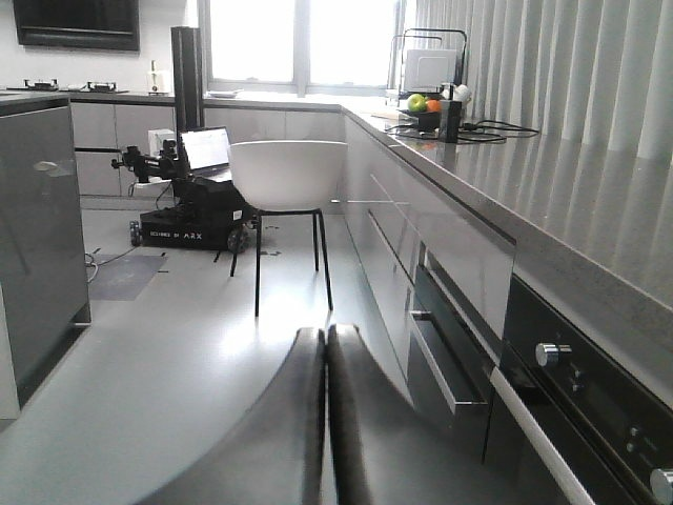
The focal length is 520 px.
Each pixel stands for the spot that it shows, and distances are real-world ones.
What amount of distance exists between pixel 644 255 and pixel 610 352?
140mm

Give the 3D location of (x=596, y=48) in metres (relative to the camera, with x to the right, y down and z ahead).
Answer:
(0.844, -0.562, 1.627)

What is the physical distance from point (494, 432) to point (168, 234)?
8.435 feet

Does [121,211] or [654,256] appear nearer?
[654,256]

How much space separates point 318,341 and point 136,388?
184.6 cm

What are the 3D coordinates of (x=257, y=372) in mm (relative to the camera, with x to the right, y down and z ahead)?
(-240, 515, 1891)

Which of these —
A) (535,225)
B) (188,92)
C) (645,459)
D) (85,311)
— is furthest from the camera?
(188,92)

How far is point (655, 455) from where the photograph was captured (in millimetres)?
521

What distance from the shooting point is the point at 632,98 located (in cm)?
152.0

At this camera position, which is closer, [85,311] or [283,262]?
[85,311]

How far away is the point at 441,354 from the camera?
1.260 meters

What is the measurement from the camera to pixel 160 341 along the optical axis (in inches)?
82.12

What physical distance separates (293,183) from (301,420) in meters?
2.266

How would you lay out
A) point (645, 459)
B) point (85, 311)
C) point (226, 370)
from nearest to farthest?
point (645, 459)
point (226, 370)
point (85, 311)

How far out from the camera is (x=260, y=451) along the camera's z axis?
7.0 cm

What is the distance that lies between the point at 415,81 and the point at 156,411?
2.360 m

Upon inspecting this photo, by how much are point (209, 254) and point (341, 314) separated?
3.453 feet

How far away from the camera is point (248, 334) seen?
2170mm

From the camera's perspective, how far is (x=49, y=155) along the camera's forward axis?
179.4 centimetres

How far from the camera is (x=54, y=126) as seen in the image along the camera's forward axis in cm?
181.6

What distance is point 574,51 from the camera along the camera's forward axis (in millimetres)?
1780

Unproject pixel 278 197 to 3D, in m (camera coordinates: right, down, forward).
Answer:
(-0.205, -0.150, 2.348)

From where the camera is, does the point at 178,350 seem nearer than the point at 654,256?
No
